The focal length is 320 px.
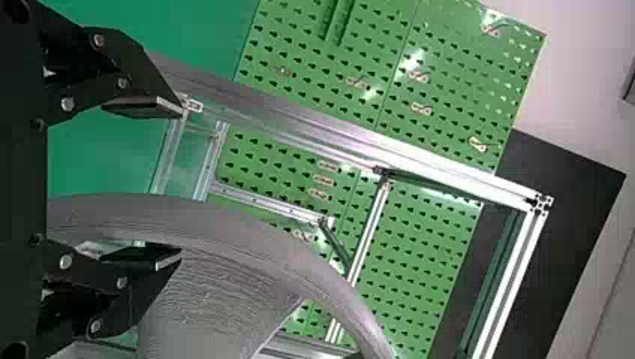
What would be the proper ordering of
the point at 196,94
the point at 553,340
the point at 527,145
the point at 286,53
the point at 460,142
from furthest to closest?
the point at 553,340
the point at 527,145
the point at 460,142
the point at 286,53
the point at 196,94

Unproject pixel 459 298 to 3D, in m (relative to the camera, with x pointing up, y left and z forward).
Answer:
(-0.460, -0.560, 1.264)

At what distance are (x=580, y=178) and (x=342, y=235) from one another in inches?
40.92

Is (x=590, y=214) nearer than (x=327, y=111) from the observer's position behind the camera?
No

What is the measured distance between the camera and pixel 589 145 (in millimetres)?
1380

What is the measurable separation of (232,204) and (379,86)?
63.8cm

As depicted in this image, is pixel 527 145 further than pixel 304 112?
Yes

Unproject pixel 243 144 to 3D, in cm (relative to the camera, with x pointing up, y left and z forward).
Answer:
(12.3, 24.0, 105.9)

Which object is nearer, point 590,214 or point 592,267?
point 590,214

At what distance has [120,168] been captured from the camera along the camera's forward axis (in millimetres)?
472

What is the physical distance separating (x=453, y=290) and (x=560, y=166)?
0.674m

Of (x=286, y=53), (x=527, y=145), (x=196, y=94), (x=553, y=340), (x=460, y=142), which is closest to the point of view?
(x=196, y=94)

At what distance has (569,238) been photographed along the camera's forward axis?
4.441 feet

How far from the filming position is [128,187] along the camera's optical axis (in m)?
0.518

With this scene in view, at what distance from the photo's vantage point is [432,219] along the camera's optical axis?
3.886 ft

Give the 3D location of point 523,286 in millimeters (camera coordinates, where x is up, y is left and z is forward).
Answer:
(-442, -871, 1349)

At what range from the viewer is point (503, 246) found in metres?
0.309

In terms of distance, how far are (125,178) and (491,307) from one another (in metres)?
0.515

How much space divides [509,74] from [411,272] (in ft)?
2.676

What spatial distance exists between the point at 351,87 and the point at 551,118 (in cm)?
90.3

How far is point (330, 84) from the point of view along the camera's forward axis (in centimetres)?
108.1

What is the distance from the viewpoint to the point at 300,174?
1.096 metres

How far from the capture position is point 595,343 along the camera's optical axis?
150.9 centimetres
